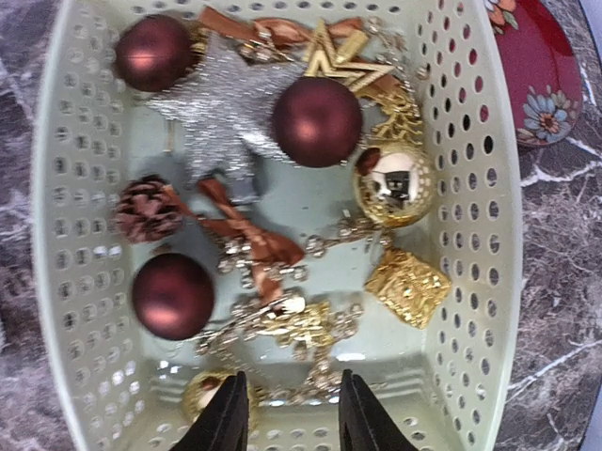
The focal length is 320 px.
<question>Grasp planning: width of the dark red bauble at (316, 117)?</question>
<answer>4.5cm</answer>
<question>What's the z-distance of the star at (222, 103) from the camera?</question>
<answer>17.3cm</answer>
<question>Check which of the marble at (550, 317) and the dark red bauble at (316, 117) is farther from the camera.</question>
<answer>the marble</answer>
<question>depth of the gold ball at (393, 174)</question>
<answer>15.6cm</answer>
